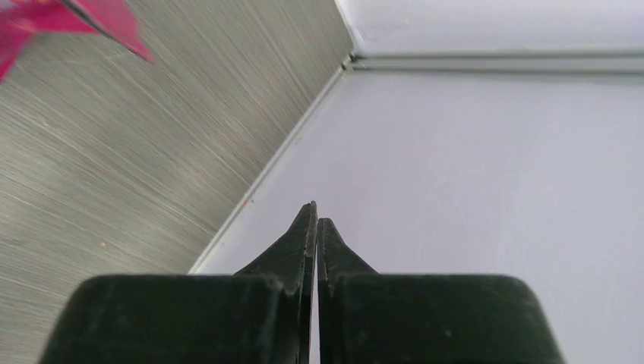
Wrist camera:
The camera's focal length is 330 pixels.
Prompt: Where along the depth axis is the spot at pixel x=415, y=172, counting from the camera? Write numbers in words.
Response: Four hundred fifty-nine millimetres

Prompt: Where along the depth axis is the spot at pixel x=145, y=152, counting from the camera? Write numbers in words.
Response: Three hundred seventy-seven millimetres

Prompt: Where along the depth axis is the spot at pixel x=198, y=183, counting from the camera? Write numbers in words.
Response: Four hundred thirty-seven millimetres

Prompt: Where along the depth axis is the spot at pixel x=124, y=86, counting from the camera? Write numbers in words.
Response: Three hundred forty-six millimetres

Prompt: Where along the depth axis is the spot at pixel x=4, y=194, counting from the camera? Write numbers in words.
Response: Two hundred ninety-six millimetres

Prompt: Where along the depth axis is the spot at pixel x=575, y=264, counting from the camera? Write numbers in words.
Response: Three hundred seventeen millimetres

